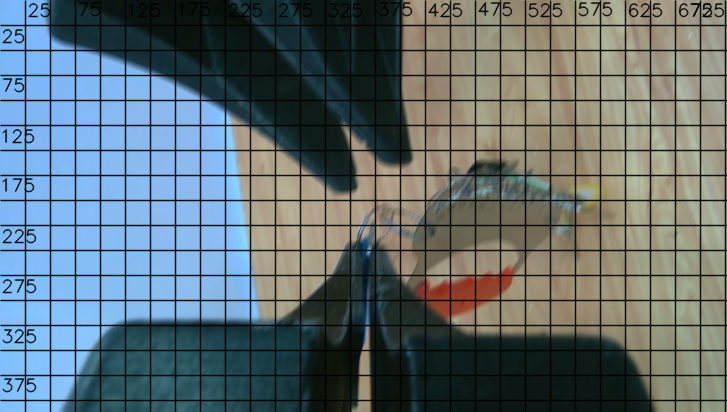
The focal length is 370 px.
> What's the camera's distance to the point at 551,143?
33.0 cm
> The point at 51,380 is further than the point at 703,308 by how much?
22.7 cm
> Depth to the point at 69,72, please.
57.6 cm
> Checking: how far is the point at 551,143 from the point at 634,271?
12.4 cm
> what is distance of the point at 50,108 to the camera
54.9 cm
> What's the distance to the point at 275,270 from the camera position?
64.2 cm
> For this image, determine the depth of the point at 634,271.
29.0 cm
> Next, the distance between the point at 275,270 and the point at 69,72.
45.1 cm
